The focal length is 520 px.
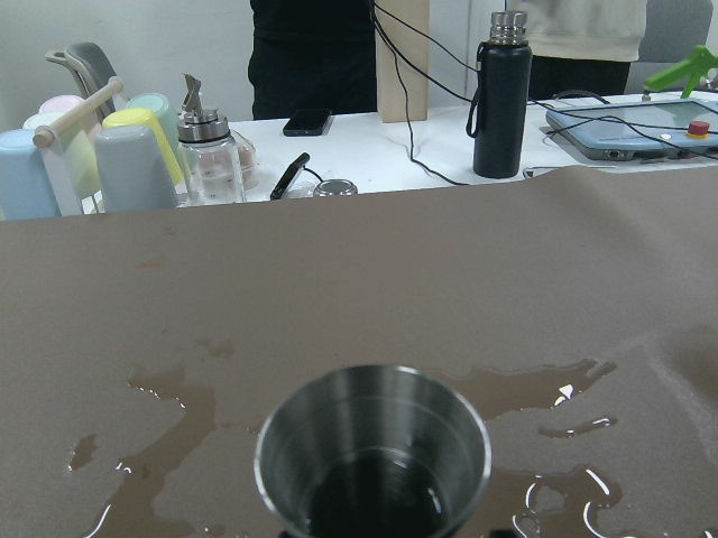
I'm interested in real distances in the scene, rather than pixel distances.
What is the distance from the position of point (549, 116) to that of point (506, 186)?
562 millimetres

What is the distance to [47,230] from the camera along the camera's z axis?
0.467m

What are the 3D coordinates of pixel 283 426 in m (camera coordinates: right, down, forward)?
(-0.018, 0.036, 0.120)

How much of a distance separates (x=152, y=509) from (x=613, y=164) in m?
0.824

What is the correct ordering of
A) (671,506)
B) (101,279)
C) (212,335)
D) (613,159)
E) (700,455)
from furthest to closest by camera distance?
(613,159) > (101,279) > (212,335) > (700,455) > (671,506)

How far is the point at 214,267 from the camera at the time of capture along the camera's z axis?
1.311 ft

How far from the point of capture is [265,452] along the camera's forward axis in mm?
113

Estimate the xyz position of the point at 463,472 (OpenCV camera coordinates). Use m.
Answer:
(0.023, 0.044, 0.114)

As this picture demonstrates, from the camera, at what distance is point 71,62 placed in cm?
125.2

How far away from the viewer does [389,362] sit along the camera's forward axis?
30.0 cm

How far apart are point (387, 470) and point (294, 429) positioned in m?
0.027

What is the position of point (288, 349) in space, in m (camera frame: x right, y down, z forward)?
(-0.042, 0.046, 0.313)

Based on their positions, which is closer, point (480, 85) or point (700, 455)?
point (700, 455)

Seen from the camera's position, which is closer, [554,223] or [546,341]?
[546,341]

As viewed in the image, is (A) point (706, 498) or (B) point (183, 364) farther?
(B) point (183, 364)

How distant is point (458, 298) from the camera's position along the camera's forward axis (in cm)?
35.1

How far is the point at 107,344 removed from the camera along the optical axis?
0.325 m

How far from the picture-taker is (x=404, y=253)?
0.405 meters

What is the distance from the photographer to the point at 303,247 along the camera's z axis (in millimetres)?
421

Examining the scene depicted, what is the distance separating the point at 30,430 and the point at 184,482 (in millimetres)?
95

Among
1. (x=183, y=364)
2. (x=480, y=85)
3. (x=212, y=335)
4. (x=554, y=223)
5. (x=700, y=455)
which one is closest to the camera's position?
(x=700, y=455)

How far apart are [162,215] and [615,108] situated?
34.58 inches

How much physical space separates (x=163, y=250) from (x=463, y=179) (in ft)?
1.664
